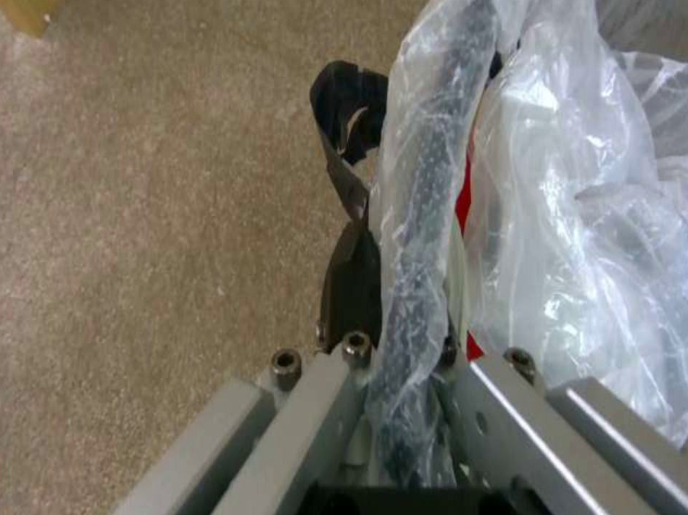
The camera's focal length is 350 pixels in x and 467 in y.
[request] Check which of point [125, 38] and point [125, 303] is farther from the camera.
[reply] Point [125, 38].
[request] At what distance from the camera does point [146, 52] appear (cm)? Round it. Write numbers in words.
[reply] Thirty-nine centimetres.
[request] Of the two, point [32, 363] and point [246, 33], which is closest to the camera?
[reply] Point [32, 363].
